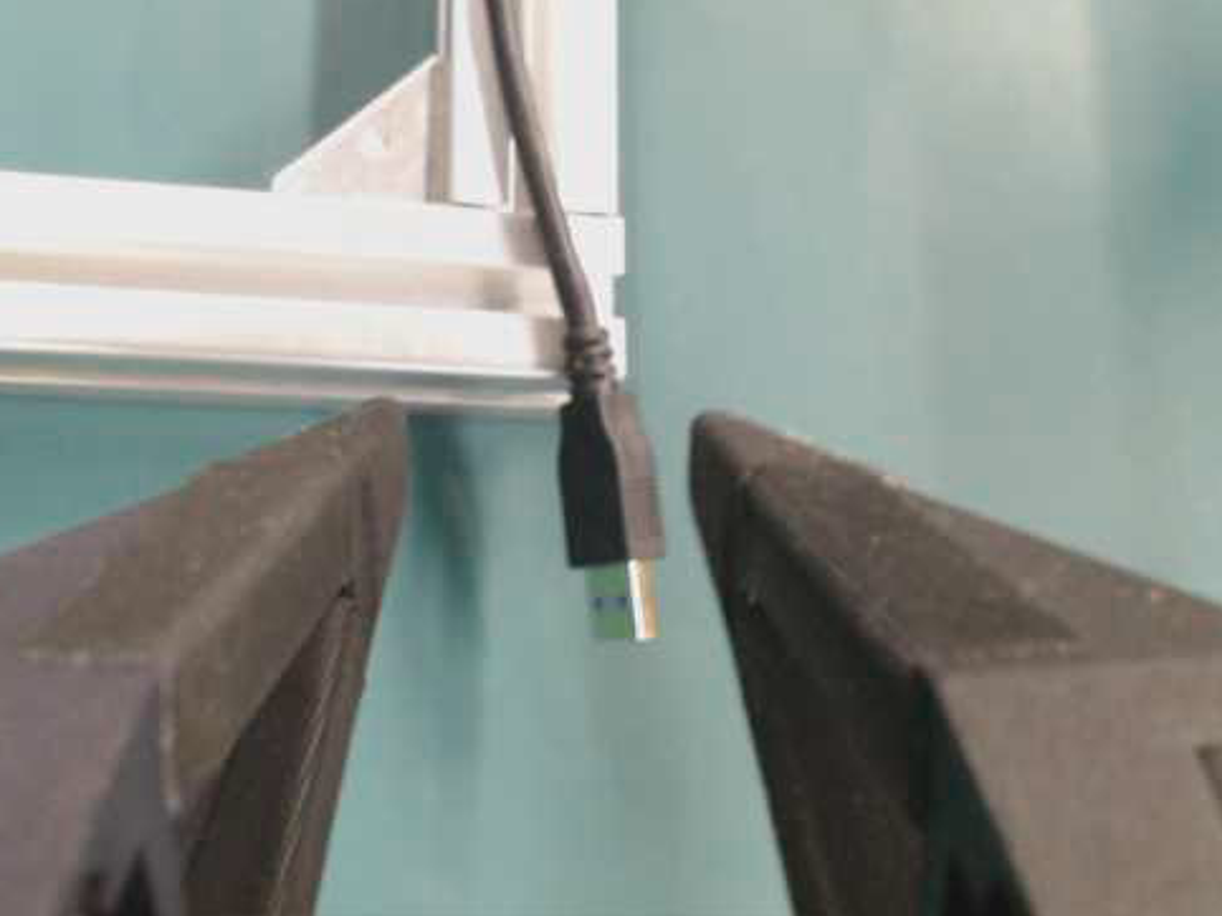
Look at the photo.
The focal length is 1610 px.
**Question:** How much jaw opening does the plug near (608,459) require? Answer in a sentence.
**Answer:** I'd say 0.6 inches.

**Question:** How long is the plug near (608,459) from one end to the other? Tell me briefly.
**Answer:** About 1.7 inches.

**Question:** How far does the camera sit from the plug near (608,459)? Answer in a sentence.
**Answer:** Its depth is about 10.3 inches.

